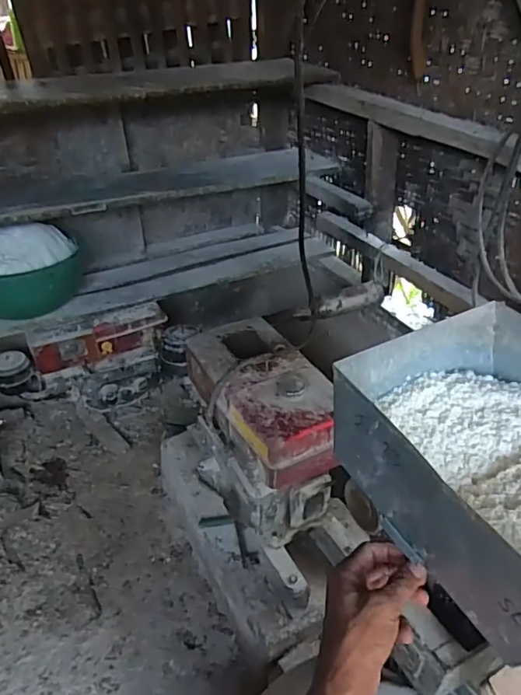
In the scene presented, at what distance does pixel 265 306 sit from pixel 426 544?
205.6cm

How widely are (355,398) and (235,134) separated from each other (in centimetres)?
183.1

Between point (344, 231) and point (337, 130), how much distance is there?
353 millimetres

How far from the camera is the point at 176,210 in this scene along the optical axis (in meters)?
2.126

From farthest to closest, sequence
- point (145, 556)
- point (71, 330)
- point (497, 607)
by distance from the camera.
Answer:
1. point (71, 330)
2. point (145, 556)
3. point (497, 607)

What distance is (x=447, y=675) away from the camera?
505 mm

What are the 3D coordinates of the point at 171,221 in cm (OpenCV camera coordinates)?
(-36.4, -51.6, 213.3)

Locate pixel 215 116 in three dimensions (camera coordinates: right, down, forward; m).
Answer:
(-0.171, -0.883, 1.991)

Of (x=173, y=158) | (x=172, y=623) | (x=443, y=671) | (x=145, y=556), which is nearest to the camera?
(x=443, y=671)

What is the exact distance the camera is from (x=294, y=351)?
4.104 feet

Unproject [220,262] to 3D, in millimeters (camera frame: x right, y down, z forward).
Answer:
(-150, -319, 1956)

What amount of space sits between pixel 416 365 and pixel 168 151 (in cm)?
170.7

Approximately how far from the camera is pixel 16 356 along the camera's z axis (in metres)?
1.752

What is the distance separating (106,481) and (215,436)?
75.4 centimetres

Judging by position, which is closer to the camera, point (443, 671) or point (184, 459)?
point (443, 671)

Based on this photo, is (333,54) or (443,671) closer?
(443,671)

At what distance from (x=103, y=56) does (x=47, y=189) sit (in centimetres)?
55.9

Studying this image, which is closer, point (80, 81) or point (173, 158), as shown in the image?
point (80, 81)

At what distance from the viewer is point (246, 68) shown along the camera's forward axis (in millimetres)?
1768

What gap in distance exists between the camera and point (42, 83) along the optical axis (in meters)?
1.527

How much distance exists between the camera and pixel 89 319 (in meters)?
1.773

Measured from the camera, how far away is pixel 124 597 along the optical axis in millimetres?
1485

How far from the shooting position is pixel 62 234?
1672 mm
